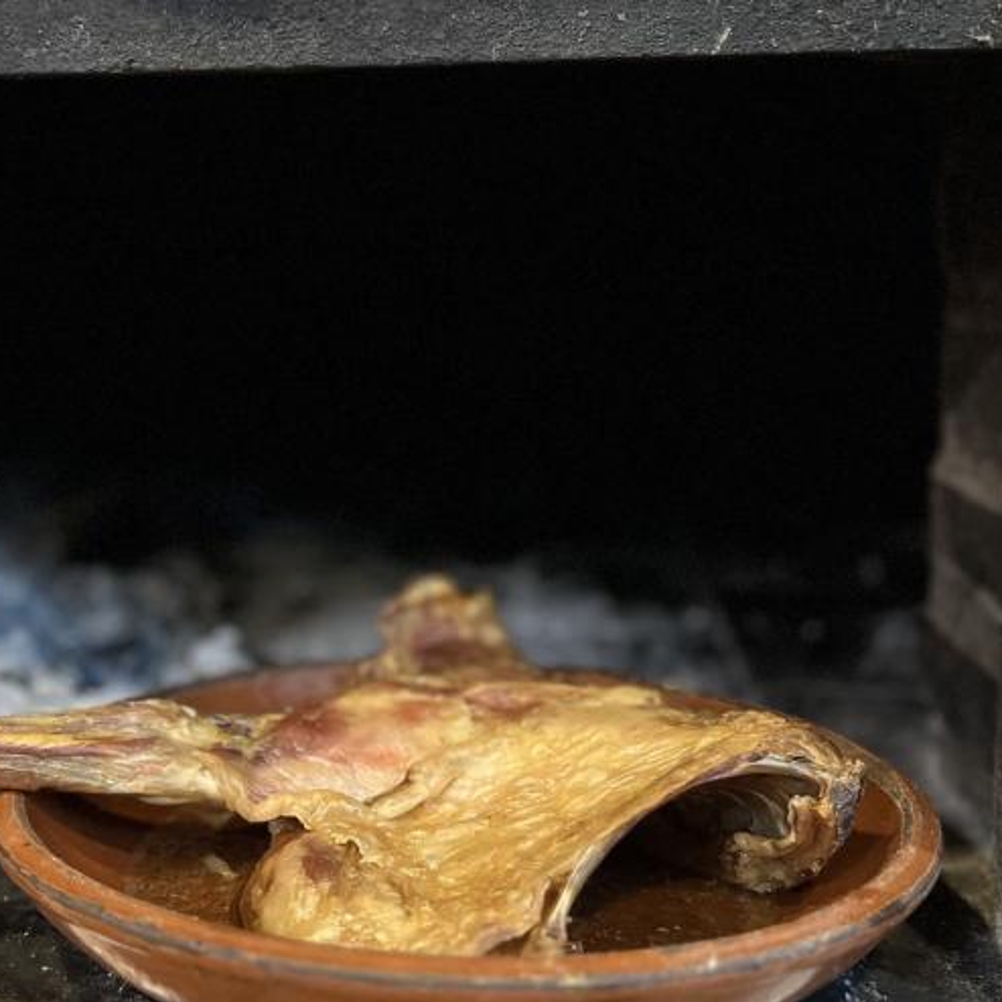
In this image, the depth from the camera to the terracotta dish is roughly 57.1 centimetres.
